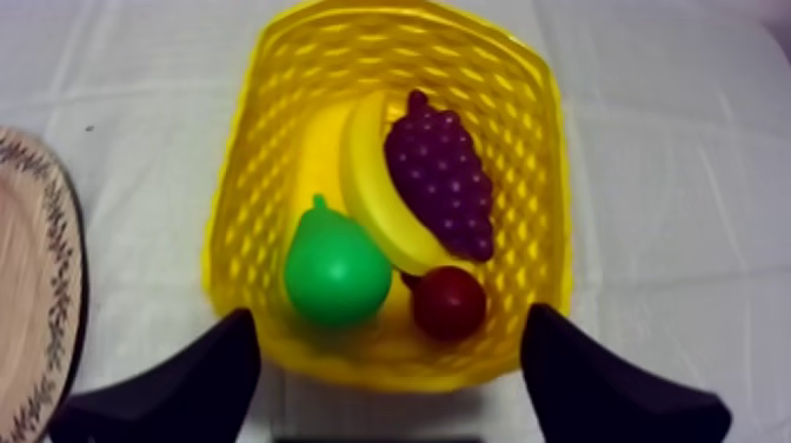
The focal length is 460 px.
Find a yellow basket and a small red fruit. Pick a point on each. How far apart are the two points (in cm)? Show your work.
Yellow basket: at (253, 177), depth ≈ 24.4 cm
Small red fruit: at (450, 301), depth ≈ 25.2 cm
Difference across the image ≈ 12.9 cm
Depth difference = 25.2 − 24.4 = 0.8 cm
Distance = √(difference across the image² + depth difference²) = √(12.9² + 0.8²) = 12.9 cm
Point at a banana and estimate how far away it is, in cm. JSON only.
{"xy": [371, 194], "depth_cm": 29.4}
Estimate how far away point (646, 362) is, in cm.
31.7
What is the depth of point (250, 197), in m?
0.239
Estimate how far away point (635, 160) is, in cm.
37.3
